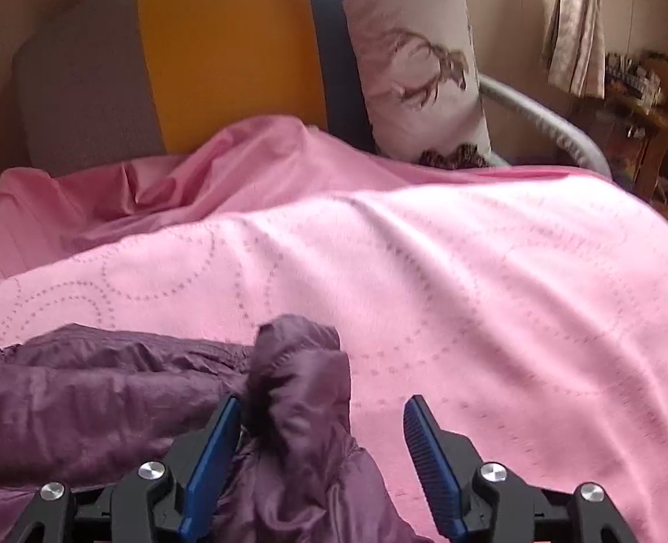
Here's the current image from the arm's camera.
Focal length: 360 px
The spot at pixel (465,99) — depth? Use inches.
28.9 in
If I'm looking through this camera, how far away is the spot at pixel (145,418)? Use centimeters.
12.3 cm
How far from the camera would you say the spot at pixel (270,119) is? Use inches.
28.6 in
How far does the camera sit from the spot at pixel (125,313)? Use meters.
0.226 m
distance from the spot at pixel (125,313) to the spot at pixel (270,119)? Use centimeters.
62.0 cm
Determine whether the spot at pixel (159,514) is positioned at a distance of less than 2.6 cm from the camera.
No
